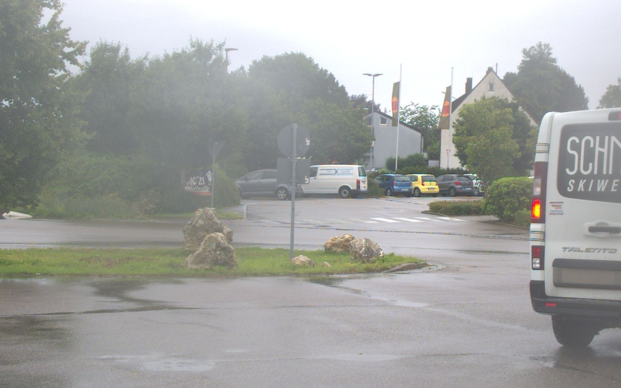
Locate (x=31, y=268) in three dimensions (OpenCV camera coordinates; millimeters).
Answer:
(-3846, 1016, 17647)

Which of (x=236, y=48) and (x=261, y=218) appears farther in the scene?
(x=236, y=48)

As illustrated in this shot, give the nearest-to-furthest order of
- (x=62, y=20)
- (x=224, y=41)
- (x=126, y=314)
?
(x=126, y=314) → (x=62, y=20) → (x=224, y=41)

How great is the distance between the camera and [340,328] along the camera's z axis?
12140 millimetres

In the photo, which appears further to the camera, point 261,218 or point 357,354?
point 261,218

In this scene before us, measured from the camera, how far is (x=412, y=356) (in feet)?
34.2

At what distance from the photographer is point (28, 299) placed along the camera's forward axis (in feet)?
45.6

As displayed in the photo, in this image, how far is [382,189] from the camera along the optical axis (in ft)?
260

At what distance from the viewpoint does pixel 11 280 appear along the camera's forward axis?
1698cm

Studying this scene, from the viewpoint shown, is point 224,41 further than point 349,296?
Yes

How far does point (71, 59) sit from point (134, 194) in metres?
25.8

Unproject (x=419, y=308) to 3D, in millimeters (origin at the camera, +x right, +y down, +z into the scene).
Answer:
(1190, 1244, 14003)

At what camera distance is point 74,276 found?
56.4 feet

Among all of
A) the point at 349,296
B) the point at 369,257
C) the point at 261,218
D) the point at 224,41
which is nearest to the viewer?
the point at 349,296

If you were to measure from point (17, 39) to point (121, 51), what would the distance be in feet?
107

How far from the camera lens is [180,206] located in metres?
48.0

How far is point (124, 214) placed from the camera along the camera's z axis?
44362mm

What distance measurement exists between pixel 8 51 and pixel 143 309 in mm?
9172

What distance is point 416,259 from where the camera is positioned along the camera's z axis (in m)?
22.3

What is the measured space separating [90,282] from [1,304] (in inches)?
160

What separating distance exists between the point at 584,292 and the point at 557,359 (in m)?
0.59

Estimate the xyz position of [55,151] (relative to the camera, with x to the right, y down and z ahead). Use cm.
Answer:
(-442, -73, 2217)

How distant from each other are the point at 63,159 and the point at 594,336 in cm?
1381
